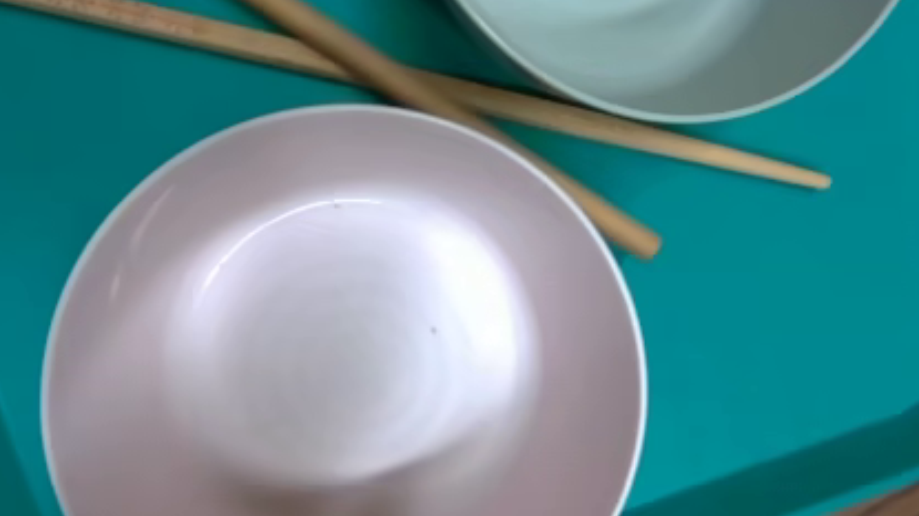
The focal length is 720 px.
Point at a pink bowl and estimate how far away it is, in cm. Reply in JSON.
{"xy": [346, 353], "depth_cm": 18.1}
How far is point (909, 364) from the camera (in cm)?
22.3
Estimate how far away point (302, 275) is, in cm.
17.4
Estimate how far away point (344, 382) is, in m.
0.18
